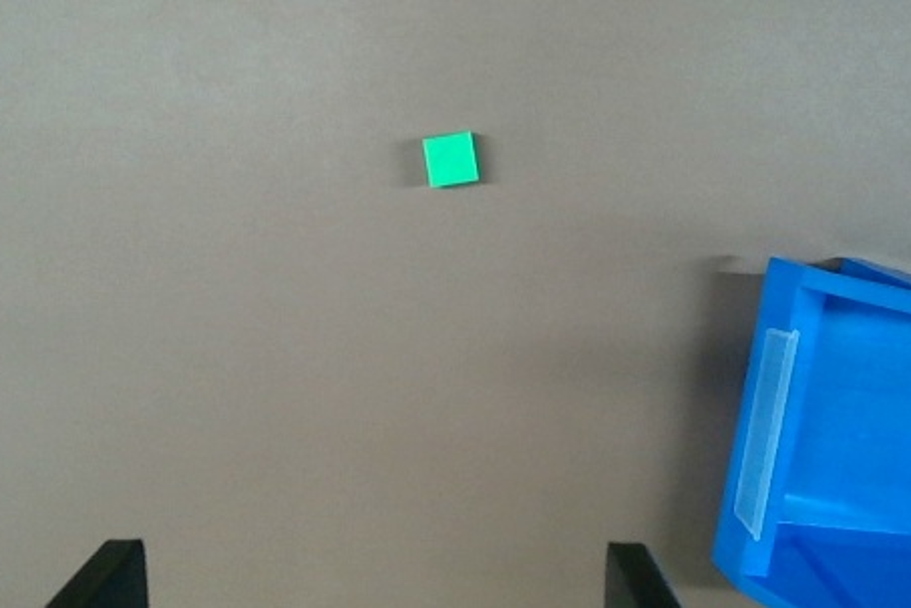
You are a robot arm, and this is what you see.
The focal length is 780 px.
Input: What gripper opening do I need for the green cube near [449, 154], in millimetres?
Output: Around 34mm
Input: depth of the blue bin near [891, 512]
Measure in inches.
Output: Around 23.1in
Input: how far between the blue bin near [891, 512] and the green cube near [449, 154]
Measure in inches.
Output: Around 16.9in
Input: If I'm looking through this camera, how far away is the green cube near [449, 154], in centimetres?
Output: Around 54.7cm
